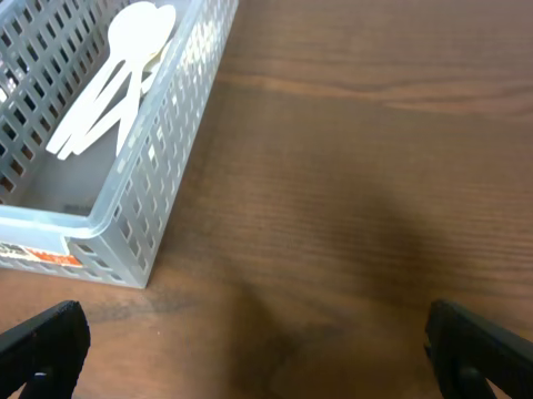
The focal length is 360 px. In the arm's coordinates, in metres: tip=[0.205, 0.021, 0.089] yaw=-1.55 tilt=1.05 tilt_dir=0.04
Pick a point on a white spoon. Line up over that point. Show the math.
White spoon: pixel (81, 114)
Going straight down, the gripper lands at: (254, 387)
Gap right in the image ≈ -0.132 m
Gap up in the image ≈ 0.183 m
Image right, in the arm's axes = (cos(yaw), sin(yaw)) = (cos(-1.55), sin(-1.55)) = (0.021, -1.000)
Image up, in the arm's axes = (-sin(yaw), cos(yaw)) = (1.000, 0.021)
Move = gap right · image right + gap up · image up = -0.132 · (0.021, -1.000) + 0.183 · (1.000, 0.021) = (0.180, 0.136) m
Goal = tip + move = (0.205, 0.021) + (0.180, 0.136) = (0.385, 0.157) m
Distance to move = √(0.180² + 0.136²) = 0.226 m
Already lined up (within 0.02 m)? 0.226 ≥ 0.02, so no
